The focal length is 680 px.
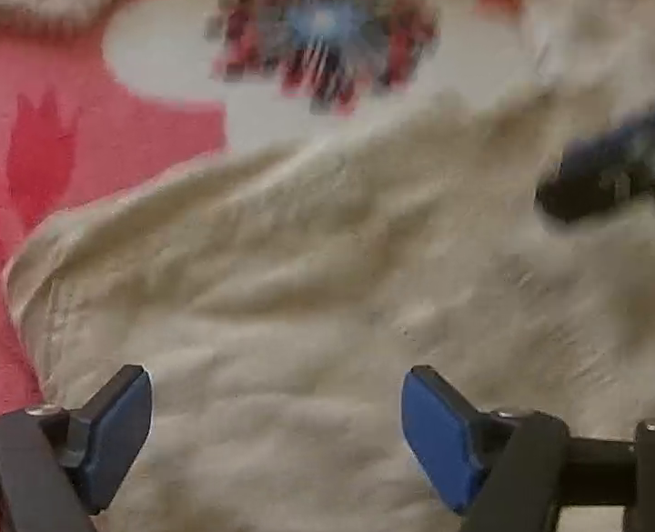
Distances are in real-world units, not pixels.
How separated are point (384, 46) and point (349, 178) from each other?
0.472 feet

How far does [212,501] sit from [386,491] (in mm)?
44

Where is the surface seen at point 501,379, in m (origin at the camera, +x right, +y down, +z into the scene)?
(0.049, 0.032, 0.187)

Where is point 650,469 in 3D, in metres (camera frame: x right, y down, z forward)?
(0.045, 0.028, 0.084)

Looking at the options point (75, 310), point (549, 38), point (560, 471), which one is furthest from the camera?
point (549, 38)

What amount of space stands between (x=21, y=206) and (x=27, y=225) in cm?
1.1

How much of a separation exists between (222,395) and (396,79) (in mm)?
195

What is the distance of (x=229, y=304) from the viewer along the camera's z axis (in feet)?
0.63

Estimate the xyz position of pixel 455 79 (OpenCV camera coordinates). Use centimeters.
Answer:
(6.3, -8.9, 31.9)

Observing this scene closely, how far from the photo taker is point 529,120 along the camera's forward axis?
0.25 meters

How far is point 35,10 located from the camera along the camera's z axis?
0.32 metres

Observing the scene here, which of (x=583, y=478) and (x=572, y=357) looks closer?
(x=583, y=478)

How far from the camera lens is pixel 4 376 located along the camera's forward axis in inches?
8.23

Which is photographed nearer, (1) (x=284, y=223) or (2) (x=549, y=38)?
(1) (x=284, y=223)

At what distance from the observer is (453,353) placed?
190 mm

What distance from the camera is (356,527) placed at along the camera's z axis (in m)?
0.17

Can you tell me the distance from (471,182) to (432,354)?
0.07 m

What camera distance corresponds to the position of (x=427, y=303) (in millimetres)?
199

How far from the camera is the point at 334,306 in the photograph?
0.638 ft

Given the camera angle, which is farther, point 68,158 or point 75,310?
point 68,158

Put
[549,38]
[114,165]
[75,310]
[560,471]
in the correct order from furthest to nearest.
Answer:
[549,38] → [114,165] → [75,310] → [560,471]

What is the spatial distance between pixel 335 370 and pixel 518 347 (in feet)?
0.18

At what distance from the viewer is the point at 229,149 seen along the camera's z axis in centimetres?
27.9
